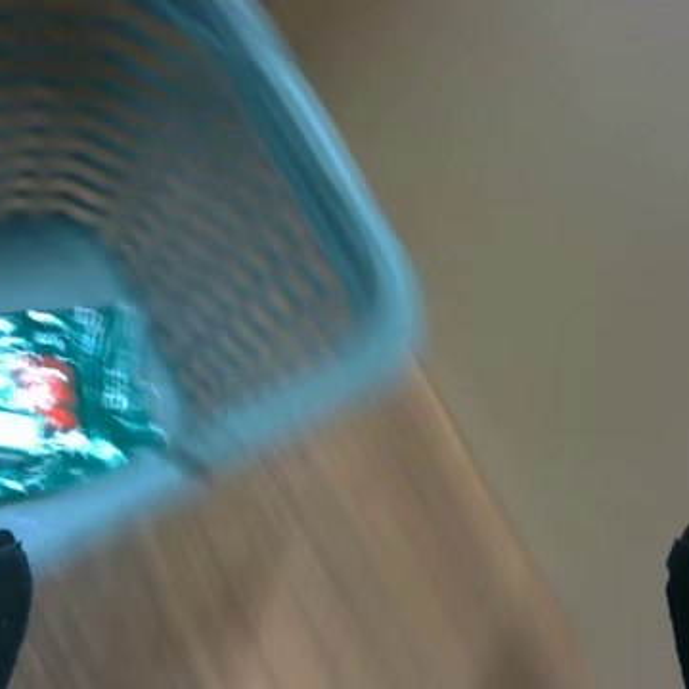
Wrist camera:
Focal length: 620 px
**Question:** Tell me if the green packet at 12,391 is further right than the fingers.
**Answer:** No

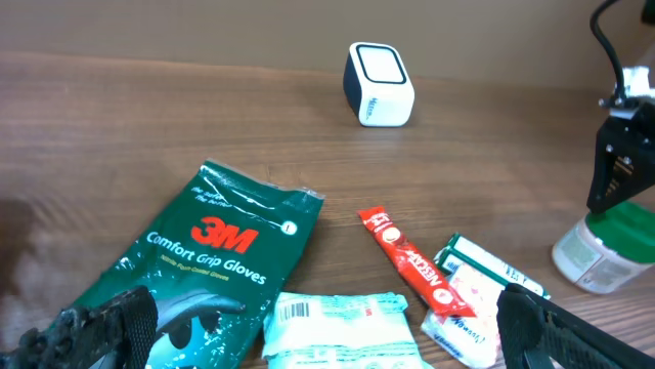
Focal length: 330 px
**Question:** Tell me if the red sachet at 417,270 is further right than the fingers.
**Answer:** Yes

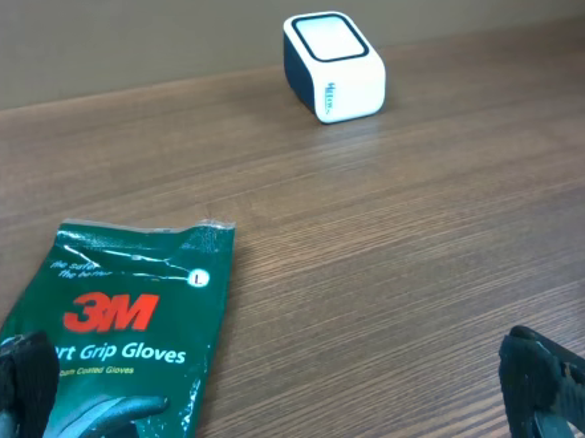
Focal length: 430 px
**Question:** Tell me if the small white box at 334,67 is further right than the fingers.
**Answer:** Yes

